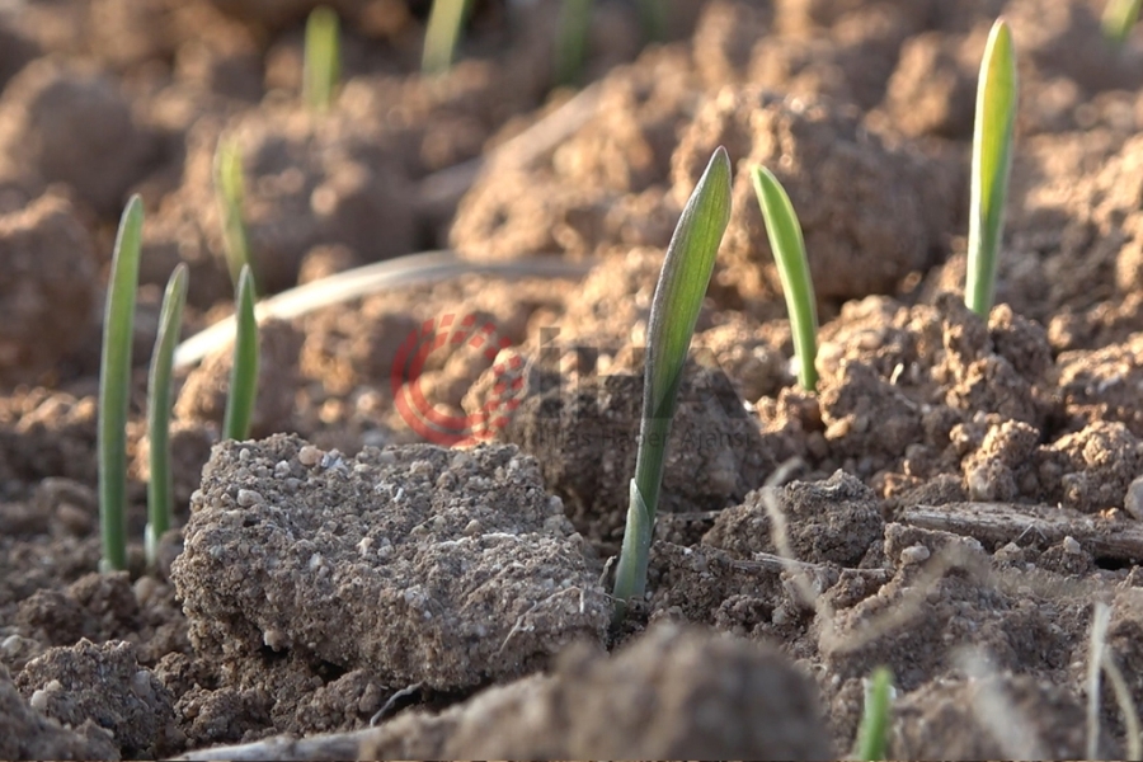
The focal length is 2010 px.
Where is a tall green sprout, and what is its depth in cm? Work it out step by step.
Position in the image: (672, 360)
Endpoints: (615, 619), (718, 150)
Size in pixels = √((718 − 615)² + (619 − 150)²) = 480 px
Real size ≈ 5.3 cm
Distance = focal length × real size / size in pixels = 2010 × 5.3 / 480 = 22.2 cm
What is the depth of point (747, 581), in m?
0.234
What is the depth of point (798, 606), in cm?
22.6
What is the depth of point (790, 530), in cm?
23.5
